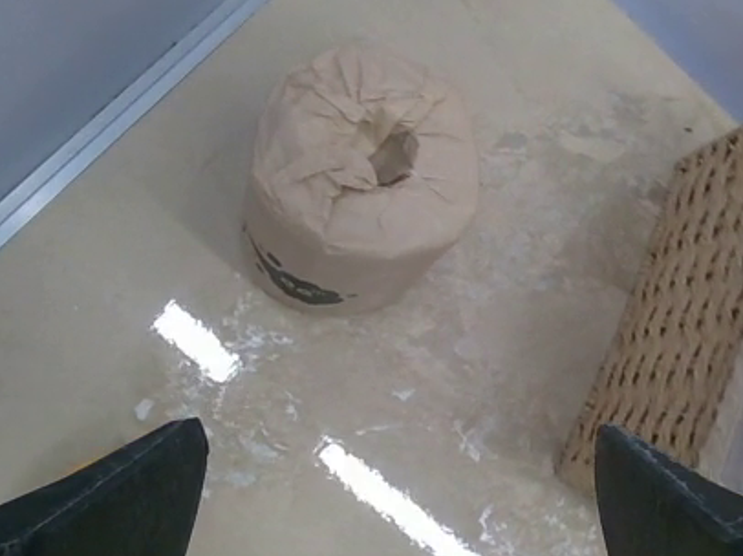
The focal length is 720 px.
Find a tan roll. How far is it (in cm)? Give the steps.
Pixel: (361, 191)
Edge pixels: (253, 164), (477, 201)
Size in the image = √((477 - 253)² + (201 - 164)²) = 227 px
Real size ≈ 10.1 cm
Distance = focal length · real size / size in the image = 720 · 10.1 / 227 = 32.0 cm
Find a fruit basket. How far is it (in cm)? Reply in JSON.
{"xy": [707, 368], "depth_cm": 35.2}
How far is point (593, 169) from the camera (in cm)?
48.4
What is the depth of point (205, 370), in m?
0.389
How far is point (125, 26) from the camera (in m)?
0.371
